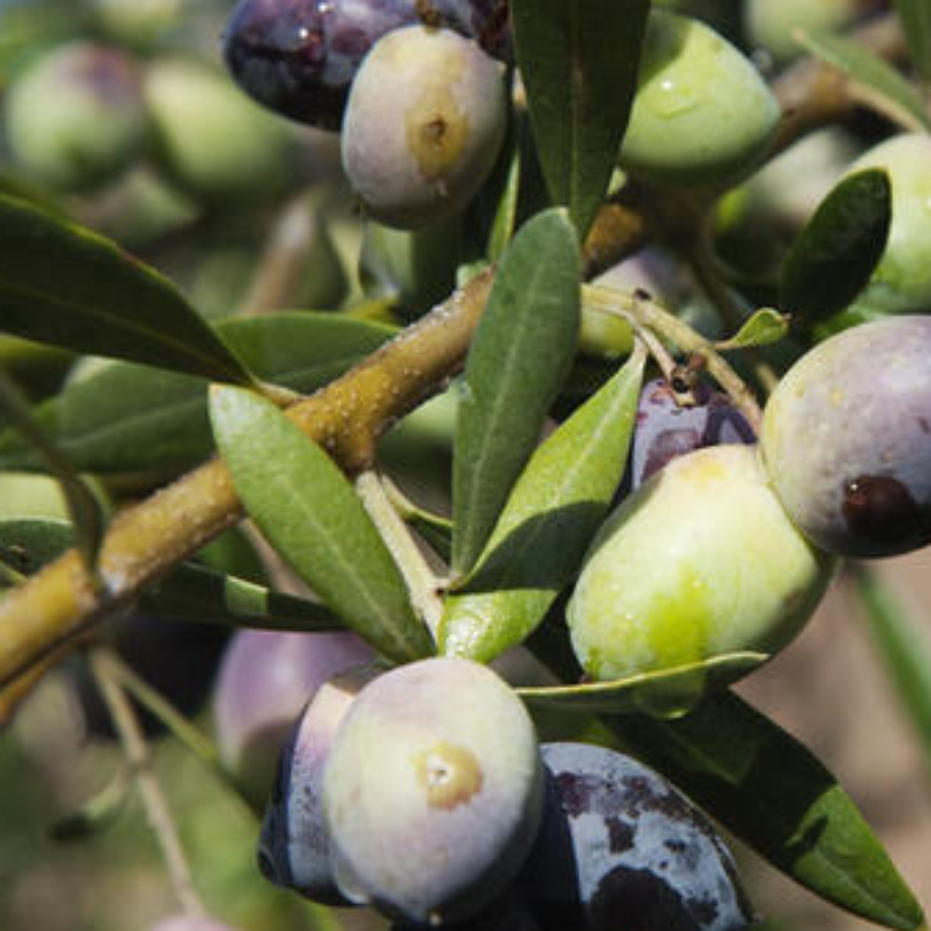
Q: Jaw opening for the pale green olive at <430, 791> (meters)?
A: 0.017 m
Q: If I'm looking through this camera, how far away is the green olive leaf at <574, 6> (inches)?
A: 8.6 in
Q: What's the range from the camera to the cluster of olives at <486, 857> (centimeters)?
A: 19.8 cm
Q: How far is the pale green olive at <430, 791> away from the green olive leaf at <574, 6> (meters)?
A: 0.068 m
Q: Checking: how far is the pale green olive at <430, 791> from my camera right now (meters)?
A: 0.195 m
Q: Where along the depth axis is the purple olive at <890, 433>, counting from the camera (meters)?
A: 0.206 m
